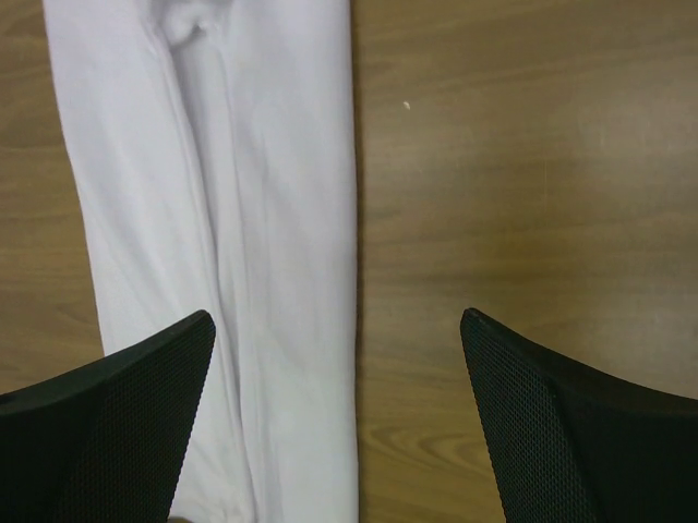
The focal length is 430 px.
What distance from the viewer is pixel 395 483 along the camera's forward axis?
0.263 metres

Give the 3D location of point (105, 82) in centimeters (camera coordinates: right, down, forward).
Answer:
(-17.3, -12.7, 29.6)

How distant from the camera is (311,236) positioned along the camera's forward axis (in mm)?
252

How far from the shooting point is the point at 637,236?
0.612 feet

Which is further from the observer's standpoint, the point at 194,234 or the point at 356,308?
the point at 194,234

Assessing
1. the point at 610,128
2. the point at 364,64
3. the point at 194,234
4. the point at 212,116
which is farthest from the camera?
the point at 194,234

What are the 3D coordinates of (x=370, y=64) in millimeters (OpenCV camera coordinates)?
(9, -103, 220)

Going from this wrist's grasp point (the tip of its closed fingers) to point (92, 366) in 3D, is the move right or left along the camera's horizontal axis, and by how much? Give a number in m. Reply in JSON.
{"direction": "left", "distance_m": 0.054}

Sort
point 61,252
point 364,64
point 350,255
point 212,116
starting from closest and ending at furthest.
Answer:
1. point 364,64
2. point 350,255
3. point 212,116
4. point 61,252

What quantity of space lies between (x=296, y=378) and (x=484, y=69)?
208mm

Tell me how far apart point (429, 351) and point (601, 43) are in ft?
0.543

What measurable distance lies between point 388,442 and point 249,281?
0.437ft

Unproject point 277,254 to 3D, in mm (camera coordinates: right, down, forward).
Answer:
(-46, -6, 265)

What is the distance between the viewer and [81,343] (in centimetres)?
36.7

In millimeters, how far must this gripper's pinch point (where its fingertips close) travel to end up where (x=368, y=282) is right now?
97

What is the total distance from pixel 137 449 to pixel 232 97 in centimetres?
21.5

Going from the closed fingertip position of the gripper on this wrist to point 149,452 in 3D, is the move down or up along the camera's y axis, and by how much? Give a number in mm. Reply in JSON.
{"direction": "down", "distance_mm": 26}

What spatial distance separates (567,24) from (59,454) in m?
0.225

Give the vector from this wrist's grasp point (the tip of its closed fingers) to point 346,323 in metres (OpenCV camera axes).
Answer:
(0.003, 0.015, 0.104)

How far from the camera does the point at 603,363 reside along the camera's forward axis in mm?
202

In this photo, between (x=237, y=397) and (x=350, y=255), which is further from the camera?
(x=237, y=397)

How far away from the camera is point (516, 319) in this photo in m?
0.215

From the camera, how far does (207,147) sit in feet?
0.889

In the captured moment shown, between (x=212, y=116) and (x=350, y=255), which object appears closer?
(x=350, y=255)

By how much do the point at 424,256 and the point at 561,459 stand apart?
0.154 meters

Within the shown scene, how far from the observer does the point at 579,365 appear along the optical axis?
9.5 cm

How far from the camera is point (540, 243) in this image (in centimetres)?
20.3
